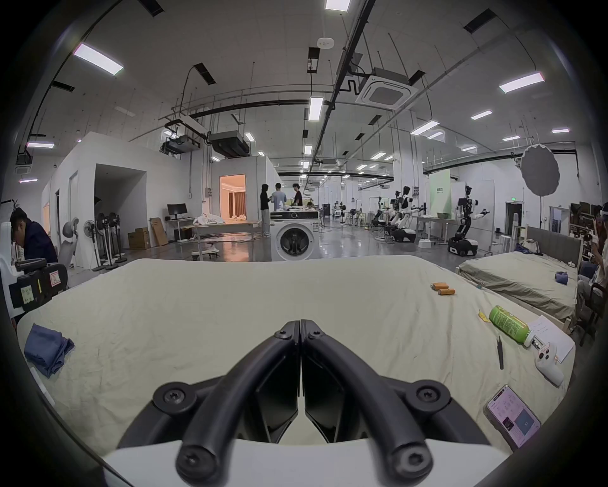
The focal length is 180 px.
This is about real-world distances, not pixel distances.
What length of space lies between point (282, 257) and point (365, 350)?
1902 mm

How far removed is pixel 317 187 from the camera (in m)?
7.849

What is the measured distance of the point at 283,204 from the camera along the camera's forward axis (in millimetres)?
5397

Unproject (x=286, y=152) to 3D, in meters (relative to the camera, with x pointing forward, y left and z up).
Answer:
(8.269, 0.870, 4.574)

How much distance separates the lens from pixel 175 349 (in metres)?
0.301

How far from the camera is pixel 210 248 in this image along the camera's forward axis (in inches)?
124.33

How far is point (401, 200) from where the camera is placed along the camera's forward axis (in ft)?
15.058

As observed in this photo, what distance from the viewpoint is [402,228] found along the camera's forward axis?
4463 millimetres

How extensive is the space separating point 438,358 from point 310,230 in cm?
194.9

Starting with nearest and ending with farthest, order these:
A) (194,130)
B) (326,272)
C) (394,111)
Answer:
(326,272)
(194,130)
(394,111)

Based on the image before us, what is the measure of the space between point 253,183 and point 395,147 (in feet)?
19.614

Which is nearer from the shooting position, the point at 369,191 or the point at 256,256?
the point at 256,256

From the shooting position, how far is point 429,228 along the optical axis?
15.107ft

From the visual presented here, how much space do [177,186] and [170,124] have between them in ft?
7.826

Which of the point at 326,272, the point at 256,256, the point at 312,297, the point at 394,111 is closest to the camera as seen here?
the point at 312,297

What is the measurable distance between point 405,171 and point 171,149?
347.90 inches

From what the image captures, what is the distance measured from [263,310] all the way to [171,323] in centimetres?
28.6

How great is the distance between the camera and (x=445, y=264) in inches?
98.78

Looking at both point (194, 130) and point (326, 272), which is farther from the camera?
point (194, 130)

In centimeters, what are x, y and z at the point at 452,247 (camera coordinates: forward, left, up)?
(309.7, -328.0, -7.6)

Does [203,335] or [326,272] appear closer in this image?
[203,335]

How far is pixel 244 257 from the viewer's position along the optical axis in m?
3.405

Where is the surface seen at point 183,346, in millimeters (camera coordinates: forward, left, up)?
(315, 284, -241)
